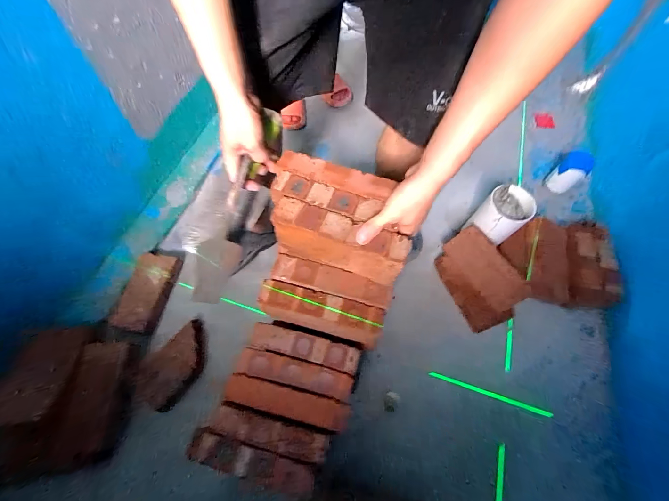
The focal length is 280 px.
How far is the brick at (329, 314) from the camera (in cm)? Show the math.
Edge pixels: (258, 293), (381, 332)
True size ≈ 22.3 cm
Size in pixels = √((381 − 258)² + (332 − 293)²) = 129 px
Distance = focal length × true size ÷ size in pixels = 280 × 22.3 ÷ 129 = 48.4 cm
